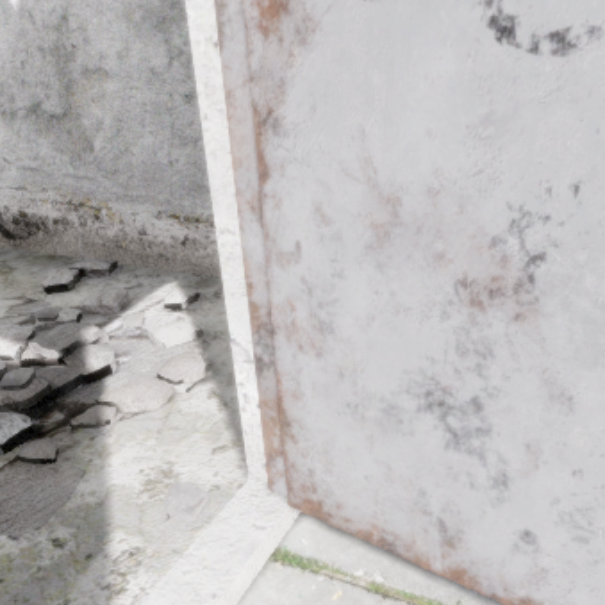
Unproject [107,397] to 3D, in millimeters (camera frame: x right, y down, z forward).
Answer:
(-845, 429, 2511)

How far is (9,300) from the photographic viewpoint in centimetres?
381

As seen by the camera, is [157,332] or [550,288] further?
[157,332]

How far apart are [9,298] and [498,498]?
347 cm

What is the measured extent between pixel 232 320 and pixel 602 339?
3.46 feet

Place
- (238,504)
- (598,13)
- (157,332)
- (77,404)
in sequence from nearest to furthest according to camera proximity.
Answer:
(598,13), (238,504), (77,404), (157,332)

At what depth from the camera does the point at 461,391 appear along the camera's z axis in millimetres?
1315

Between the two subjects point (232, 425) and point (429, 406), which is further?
point (232, 425)

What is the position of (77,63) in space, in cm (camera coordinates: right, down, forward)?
(-139, -144, 397)

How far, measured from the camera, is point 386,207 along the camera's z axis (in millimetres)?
1289

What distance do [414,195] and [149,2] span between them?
9.68 ft

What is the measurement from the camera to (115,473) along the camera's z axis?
2093mm

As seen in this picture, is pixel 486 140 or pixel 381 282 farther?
pixel 381 282

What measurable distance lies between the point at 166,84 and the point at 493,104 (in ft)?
9.87

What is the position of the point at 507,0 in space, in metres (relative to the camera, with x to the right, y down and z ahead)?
(0.35, -0.49, 1.03)

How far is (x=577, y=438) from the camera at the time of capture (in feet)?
3.85

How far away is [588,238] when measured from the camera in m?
1.05

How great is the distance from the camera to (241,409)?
190 centimetres

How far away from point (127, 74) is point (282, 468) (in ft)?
9.51

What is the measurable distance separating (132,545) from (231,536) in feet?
1.02

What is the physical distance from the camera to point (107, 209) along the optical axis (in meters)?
4.30

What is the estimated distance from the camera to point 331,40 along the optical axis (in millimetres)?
1251

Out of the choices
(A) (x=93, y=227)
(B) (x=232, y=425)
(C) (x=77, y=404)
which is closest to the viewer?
(B) (x=232, y=425)
